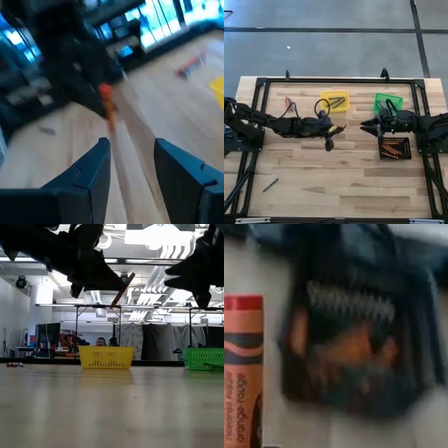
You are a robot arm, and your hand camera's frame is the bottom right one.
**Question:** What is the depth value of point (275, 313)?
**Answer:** Approx. 43.8 cm

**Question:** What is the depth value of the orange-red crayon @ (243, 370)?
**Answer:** Approx. 9.6 cm

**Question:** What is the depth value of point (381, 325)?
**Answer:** Approx. 45.4 cm

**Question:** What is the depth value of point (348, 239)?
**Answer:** Approx. 52.9 cm

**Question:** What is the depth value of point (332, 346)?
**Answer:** Approx. 41.7 cm

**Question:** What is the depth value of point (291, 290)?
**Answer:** Approx. 38.2 cm

